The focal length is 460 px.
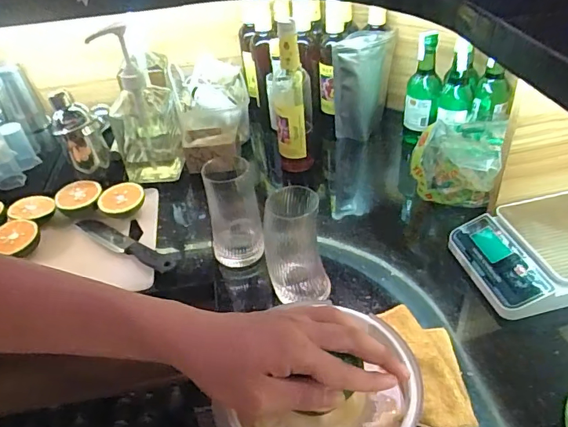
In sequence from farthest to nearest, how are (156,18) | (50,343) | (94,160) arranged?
(156,18)
(94,160)
(50,343)

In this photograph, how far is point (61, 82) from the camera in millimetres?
1031

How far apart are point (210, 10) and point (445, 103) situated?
52.9 centimetres

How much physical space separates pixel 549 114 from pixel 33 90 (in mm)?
919

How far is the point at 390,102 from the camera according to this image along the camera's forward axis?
3.308 feet

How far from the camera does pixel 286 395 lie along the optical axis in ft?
1.031

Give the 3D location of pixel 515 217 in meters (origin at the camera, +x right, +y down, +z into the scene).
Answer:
(0.331, 0.006, 0.659)

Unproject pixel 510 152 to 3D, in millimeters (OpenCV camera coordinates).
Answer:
(301, -80, 611)

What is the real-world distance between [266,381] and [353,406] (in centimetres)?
8.8

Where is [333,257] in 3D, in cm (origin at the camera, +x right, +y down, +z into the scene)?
(11.8, 10.4, 109.2)

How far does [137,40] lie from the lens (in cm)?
109.9

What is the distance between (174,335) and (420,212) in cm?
74.6

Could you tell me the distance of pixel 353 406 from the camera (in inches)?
14.01

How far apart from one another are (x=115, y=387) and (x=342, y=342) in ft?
2.299

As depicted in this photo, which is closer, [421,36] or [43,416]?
[421,36]

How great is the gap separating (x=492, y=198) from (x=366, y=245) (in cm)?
45.5

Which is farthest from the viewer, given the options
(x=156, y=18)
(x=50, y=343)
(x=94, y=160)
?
(x=156, y=18)

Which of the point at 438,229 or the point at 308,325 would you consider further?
the point at 438,229

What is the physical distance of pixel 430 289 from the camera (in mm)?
979

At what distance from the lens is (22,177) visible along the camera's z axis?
89.1 centimetres

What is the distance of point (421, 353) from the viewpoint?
532 mm

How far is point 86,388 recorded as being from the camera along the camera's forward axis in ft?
2.874
